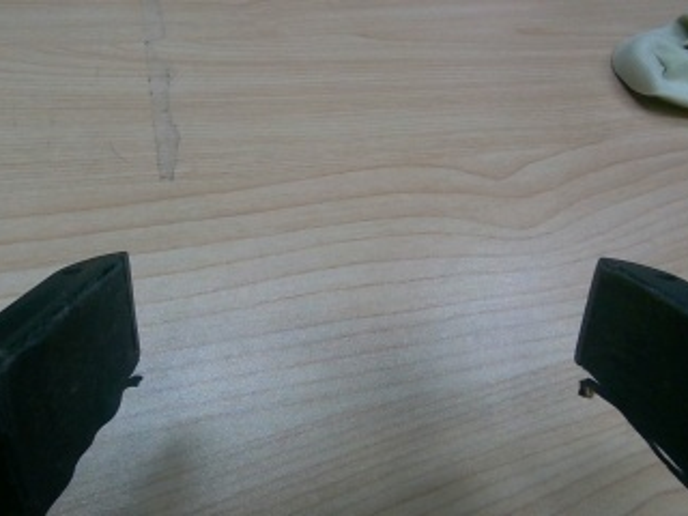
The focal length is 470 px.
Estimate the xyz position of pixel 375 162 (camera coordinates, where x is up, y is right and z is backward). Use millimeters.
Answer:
(37, 12, -180)

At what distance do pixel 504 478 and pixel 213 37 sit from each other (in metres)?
0.222

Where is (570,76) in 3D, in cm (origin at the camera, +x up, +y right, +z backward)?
(9.1, 11.3, -23.9)

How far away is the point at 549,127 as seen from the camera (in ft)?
0.684

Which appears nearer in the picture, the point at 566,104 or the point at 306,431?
the point at 306,431

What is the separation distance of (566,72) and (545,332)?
6.37 inches

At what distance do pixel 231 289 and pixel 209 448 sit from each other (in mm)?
46

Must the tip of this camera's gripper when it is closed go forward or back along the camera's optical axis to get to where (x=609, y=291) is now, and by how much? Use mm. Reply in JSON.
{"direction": "back", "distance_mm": 27}

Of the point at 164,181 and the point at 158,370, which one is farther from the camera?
the point at 164,181

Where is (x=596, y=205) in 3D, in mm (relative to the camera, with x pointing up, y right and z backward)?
(20, 93, -179)

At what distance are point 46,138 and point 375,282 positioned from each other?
13.4 centimetres

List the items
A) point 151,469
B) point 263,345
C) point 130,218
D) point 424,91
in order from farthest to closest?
point 424,91 → point 130,218 → point 263,345 → point 151,469

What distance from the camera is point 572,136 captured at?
0.677ft

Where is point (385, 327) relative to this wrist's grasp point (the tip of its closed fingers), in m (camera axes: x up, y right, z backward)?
(-0.012, 0.010, -0.021)

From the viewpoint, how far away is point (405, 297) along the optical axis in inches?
5.61

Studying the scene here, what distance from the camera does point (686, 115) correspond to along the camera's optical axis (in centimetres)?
22.7

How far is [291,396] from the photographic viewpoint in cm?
11.8

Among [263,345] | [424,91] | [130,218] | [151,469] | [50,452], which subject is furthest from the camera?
[424,91]

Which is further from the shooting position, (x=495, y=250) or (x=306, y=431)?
(x=495, y=250)

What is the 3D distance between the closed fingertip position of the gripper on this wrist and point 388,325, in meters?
0.026

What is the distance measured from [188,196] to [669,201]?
0.180 m

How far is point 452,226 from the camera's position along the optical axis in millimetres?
164

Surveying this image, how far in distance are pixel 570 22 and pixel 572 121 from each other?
0.332 ft

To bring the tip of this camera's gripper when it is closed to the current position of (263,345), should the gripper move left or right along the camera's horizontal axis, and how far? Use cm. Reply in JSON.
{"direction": "left", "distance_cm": 2.4}

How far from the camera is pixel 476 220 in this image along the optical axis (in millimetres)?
167

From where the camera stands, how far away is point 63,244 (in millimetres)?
138

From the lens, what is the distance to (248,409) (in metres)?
0.115
